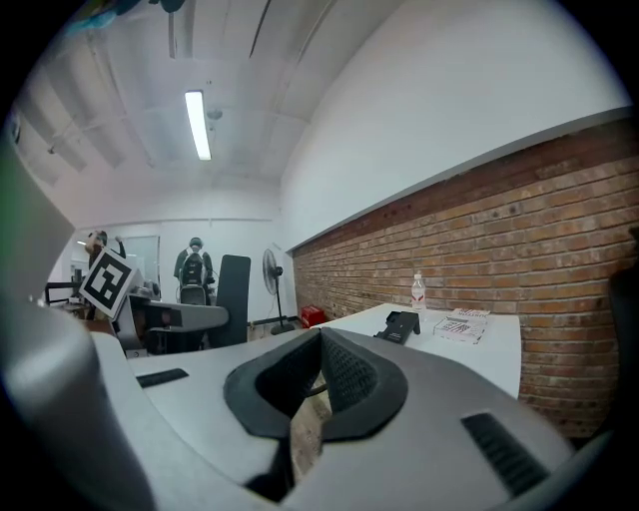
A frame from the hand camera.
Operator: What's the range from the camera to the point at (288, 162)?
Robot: Approximately 271.2 cm.
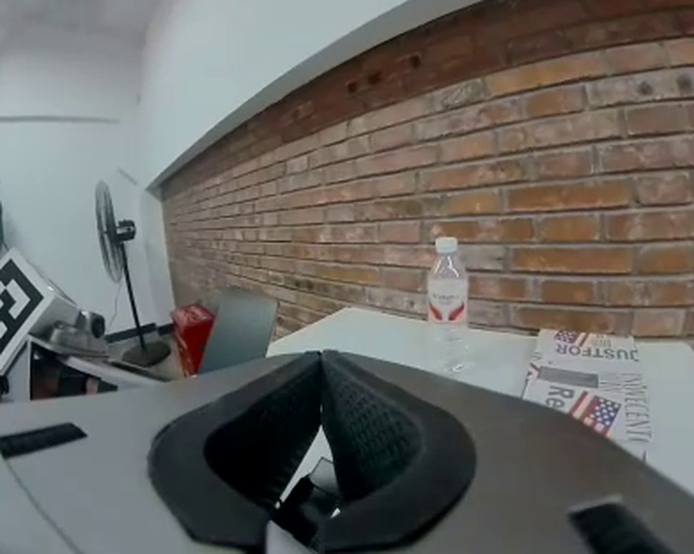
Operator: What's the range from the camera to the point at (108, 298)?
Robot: Approximately 198.3 cm.
